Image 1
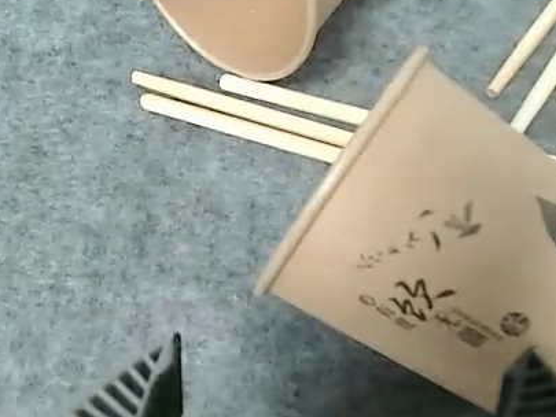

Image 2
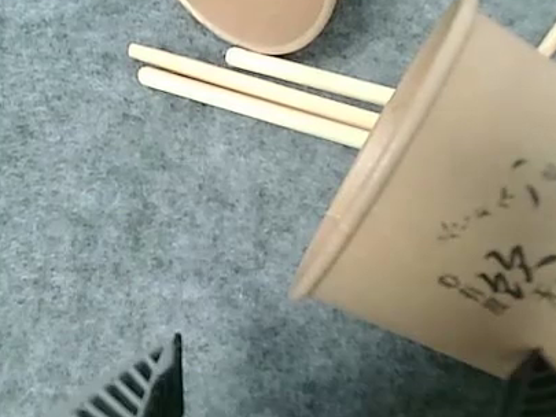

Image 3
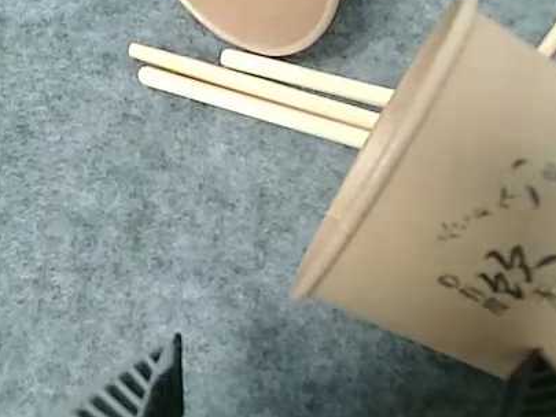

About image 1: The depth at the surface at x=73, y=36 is 8.2 in.
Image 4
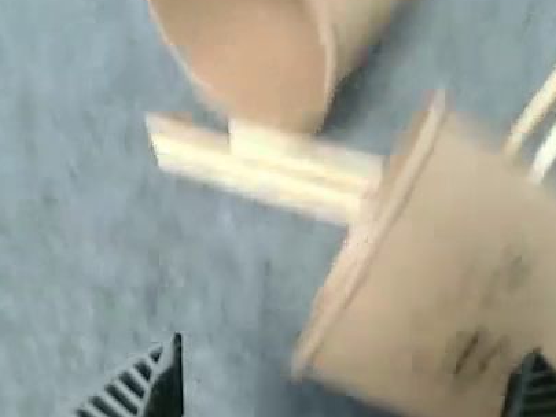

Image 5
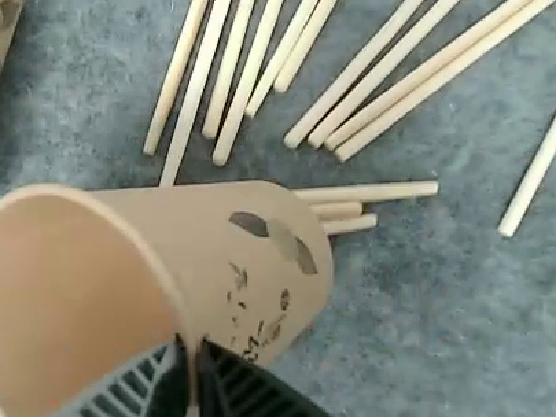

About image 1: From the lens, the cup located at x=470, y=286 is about 4.7 in away.
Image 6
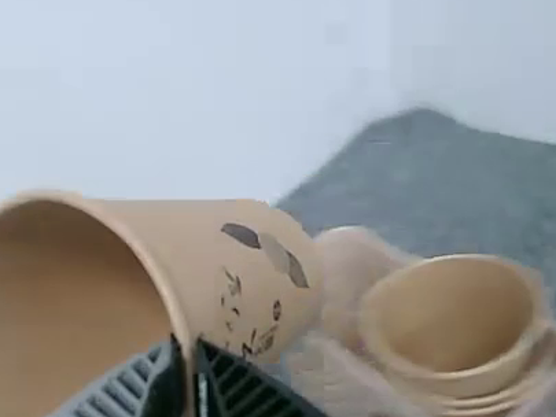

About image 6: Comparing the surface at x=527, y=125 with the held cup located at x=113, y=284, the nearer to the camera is the held cup located at x=113, y=284.
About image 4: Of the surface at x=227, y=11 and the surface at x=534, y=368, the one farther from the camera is the surface at x=227, y=11.
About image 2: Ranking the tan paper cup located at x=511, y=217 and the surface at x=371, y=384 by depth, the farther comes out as the surface at x=371, y=384.
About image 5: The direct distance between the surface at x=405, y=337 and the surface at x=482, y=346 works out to 1.1 in.
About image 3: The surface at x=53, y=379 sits 5.9 in from the camera.
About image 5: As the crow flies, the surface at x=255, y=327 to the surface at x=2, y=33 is 5.2 in.
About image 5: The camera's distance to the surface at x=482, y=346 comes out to 8.9 in.
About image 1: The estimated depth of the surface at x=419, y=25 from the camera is 8.3 in.
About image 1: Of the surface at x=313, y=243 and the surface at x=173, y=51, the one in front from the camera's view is the surface at x=313, y=243.
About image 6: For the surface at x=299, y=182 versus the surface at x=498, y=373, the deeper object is the surface at x=299, y=182.
